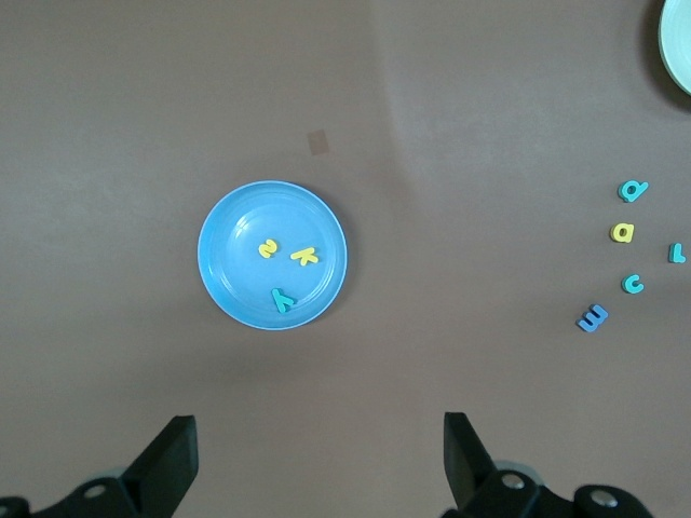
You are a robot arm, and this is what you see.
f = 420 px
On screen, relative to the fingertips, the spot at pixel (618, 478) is lower.
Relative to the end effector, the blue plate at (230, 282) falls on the left.
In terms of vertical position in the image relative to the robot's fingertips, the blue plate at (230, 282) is further up.
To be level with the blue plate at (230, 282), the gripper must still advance 409 mm.
